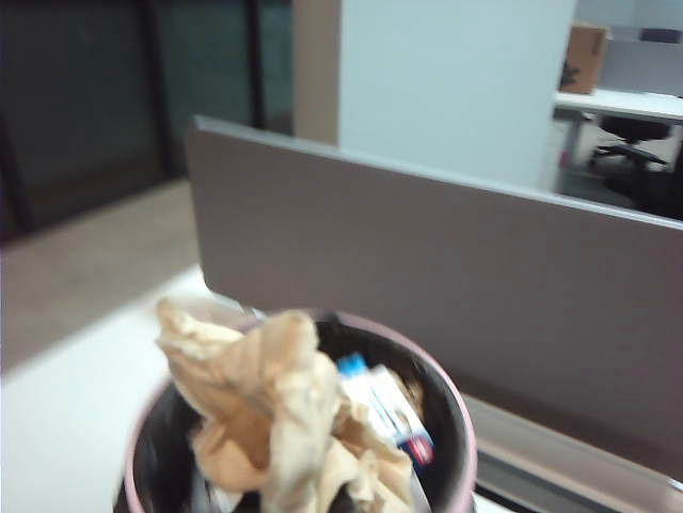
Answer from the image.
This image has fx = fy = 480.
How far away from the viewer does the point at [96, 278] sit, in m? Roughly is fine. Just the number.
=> 2.44
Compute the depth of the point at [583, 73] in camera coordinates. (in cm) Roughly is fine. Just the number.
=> 308
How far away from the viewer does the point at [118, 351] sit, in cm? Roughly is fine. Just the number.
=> 83
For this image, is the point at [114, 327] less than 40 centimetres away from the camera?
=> no
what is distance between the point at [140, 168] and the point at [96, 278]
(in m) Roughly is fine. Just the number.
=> 1.15
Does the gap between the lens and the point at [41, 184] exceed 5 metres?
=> no
